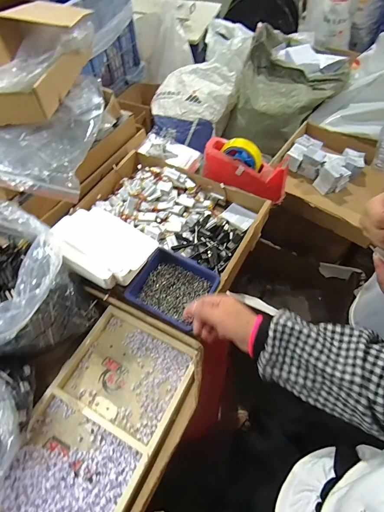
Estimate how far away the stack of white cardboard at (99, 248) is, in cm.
53.5
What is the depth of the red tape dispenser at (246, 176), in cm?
68.8
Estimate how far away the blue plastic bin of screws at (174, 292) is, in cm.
55.9
